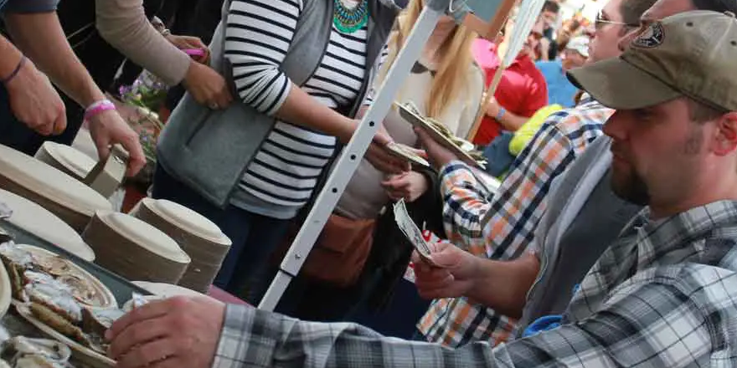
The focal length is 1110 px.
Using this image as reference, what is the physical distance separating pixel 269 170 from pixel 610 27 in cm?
118

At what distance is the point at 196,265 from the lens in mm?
2564

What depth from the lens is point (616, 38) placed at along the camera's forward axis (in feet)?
9.80

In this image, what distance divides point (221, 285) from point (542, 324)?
5.99ft

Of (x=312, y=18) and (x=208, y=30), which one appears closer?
(x=312, y=18)

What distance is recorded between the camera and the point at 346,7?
3.54 m

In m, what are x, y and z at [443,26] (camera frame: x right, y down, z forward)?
(0.30, -0.64, 4.51)

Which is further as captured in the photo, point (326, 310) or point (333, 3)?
point (326, 310)

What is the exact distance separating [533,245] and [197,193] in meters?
1.17

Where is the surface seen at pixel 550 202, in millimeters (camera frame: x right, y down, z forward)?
(469, 49, 2850)

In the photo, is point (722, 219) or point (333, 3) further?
point (333, 3)

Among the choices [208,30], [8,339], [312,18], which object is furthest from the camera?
[208,30]

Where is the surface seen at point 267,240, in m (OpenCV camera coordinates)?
(-0.34, 0.19, 3.77)

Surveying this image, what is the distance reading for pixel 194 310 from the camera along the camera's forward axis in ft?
5.16

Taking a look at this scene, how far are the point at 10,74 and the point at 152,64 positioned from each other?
0.84 m

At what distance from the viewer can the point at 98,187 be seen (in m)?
2.80

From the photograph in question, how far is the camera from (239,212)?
361 cm

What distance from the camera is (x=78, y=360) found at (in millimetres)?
1681

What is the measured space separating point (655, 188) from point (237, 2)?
184 centimetres

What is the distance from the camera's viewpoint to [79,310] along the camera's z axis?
1816 millimetres

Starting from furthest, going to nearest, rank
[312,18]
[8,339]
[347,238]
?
[347,238] > [312,18] > [8,339]

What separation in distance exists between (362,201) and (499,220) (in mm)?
1080

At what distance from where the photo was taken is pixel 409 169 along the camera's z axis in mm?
3706
